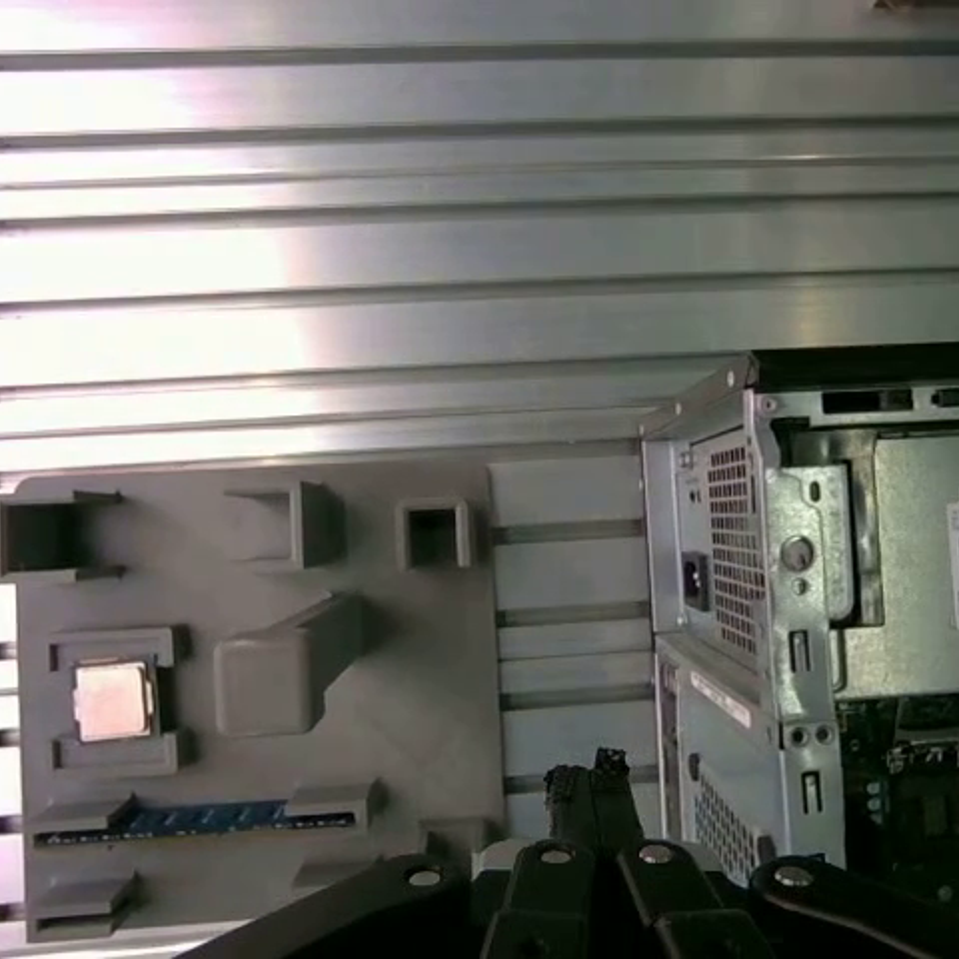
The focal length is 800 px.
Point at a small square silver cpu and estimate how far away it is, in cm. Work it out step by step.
Location: (110, 690)
Edge pixels: (74, 702), (152, 702)
Apparent span = 152 - 74 = 78 px
True span ≈ 3.4 cm
Depth = focal length × true span / apparent span = 800 × 3.4 / 78 = 34.9 cm
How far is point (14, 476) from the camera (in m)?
0.373
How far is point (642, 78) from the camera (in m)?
0.396
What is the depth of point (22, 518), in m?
0.337
